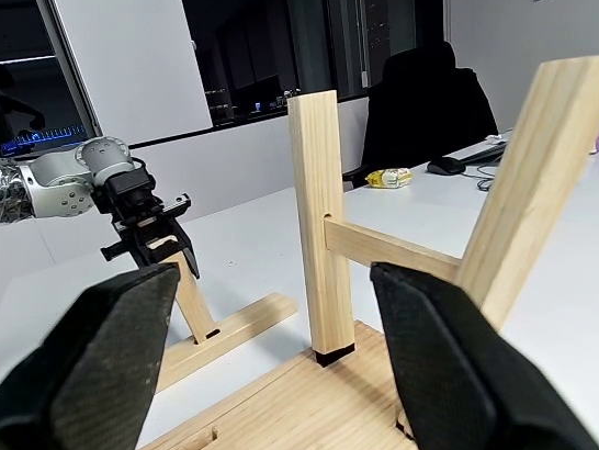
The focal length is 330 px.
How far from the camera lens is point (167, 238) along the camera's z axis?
0.329 m

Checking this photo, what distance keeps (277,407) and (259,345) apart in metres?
0.110

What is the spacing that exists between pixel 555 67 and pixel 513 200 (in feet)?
0.164

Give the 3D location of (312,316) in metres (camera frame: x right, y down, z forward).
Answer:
(0.011, 0.080, 0.284)

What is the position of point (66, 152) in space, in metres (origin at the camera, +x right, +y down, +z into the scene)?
(-0.250, -0.078, 0.354)

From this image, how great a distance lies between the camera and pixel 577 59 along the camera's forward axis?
127 millimetres

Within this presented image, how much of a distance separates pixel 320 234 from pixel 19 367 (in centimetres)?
22.6

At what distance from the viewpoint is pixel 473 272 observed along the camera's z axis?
165mm

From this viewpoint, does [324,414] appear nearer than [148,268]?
No

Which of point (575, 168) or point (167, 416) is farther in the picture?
point (167, 416)

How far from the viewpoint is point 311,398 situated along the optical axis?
9.62 inches

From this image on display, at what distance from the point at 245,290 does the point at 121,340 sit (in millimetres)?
414

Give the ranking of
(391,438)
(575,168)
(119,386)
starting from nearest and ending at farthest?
(119,386) → (575,168) → (391,438)

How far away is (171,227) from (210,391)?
6.48 inches

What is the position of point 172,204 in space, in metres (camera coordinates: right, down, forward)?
(-0.136, -0.021, 0.353)

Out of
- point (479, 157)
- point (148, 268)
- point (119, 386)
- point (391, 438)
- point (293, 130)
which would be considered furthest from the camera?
point (479, 157)

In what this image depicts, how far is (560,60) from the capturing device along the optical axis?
131mm

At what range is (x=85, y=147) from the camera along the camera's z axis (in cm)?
35.9

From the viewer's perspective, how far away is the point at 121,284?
74mm

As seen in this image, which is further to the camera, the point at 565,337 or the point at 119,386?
the point at 565,337

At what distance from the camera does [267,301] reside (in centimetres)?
40.5

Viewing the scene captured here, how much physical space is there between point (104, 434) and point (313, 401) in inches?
8.25

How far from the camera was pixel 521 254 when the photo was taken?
0.516 feet
